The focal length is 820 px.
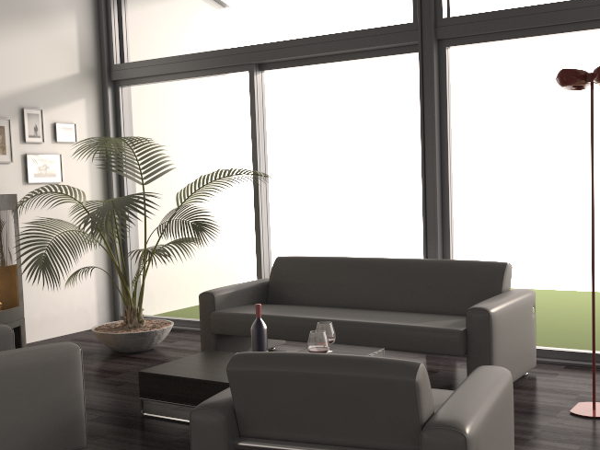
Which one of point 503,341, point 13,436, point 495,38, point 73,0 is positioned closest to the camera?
point 13,436

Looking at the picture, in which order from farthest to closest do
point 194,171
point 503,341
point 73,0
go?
point 194,171
point 73,0
point 503,341

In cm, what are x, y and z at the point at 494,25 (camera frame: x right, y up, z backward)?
(130, 134, -544)

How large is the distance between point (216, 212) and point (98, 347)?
2.66 m

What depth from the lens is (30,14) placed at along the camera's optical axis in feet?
22.5

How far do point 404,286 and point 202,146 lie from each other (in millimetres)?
3885

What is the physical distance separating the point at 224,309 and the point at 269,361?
2956mm

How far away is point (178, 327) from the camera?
719cm

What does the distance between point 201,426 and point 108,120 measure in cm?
525

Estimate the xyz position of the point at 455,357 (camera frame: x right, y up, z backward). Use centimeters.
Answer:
(109, -93, -564)

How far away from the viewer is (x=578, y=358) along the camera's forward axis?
5.32 meters

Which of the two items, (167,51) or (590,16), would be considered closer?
(590,16)

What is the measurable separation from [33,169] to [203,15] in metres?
2.79

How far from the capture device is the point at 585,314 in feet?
23.4

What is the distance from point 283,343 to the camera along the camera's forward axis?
620 centimetres

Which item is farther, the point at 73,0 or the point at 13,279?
the point at 73,0

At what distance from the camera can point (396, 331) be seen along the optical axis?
15.4ft

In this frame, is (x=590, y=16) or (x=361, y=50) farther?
(x=361, y=50)

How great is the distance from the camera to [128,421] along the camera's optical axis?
444 centimetres

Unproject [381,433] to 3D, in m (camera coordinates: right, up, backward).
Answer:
(0.25, -0.65, -2.51)

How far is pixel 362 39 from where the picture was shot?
19.7 ft

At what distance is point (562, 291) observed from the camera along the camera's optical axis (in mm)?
8581

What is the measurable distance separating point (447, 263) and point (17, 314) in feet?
10.1
